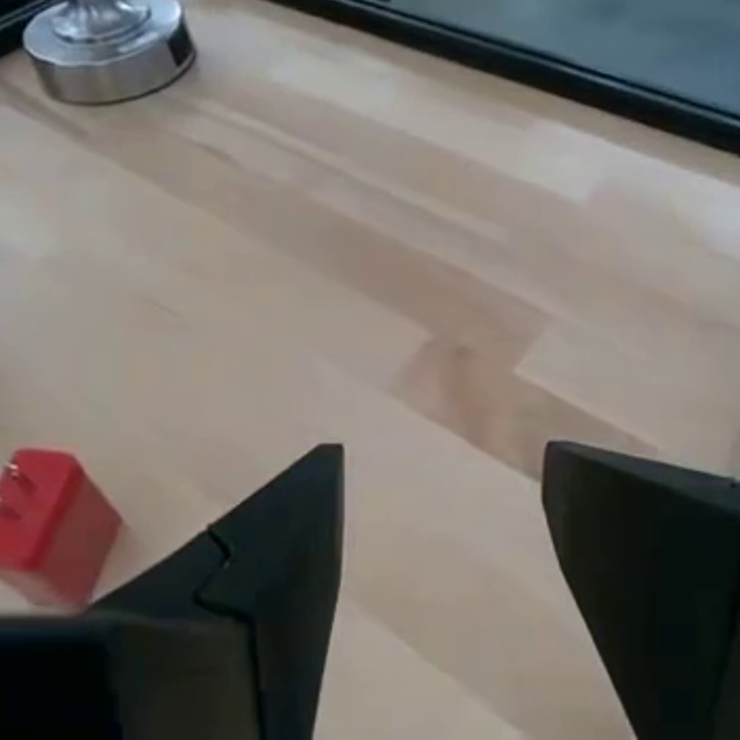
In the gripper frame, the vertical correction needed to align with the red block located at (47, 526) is 4 inches down.
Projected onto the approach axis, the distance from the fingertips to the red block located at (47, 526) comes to 5 inches.
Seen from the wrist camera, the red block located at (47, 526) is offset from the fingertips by 6 inches left.
